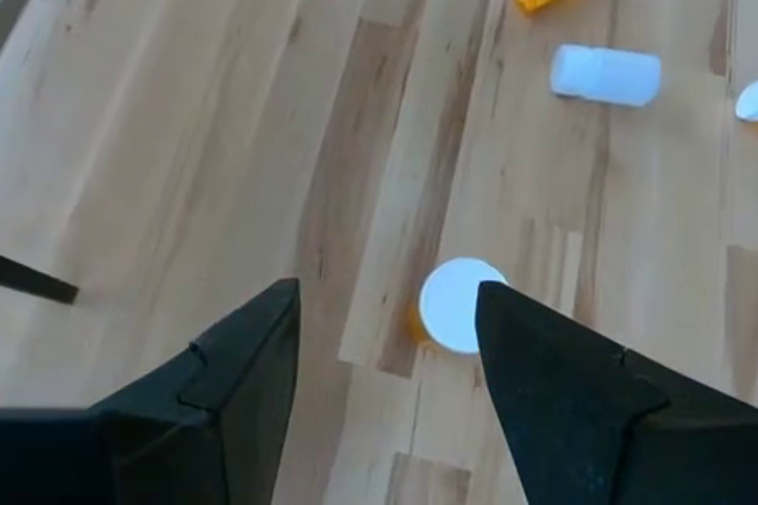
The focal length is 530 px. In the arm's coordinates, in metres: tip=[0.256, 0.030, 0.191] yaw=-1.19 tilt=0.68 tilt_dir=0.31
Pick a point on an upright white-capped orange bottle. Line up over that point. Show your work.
Upright white-capped orange bottle: pixel (460, 305)
Where the gripper would land: (350, 363)
Offset right in the image ~ 0.049 m
Offset up in the image ~ 0.022 m
Image right, in the arm's axes = (cos(yaw), sin(yaw)) = (cos(-1.19), sin(-1.19)) = (0.372, -0.928)
Image up, in the arm's axes = (-sin(yaw), cos(yaw)) = (0.928, 0.372)
Move = offset right * image right + offset up * image up = 0.049 * (0.372, -0.928) + 0.022 * (0.928, 0.372) = (0.039, -0.037) m
Target = tip + move = (0.256, 0.030) + (0.039, -0.037) = (0.295, -0.007) m
Distance to move = sqrt(0.039**2 + (-0.037)**2) = 0.054 m
Already lined up (within 0.02 m)? 0.054 >= 0.02, so no
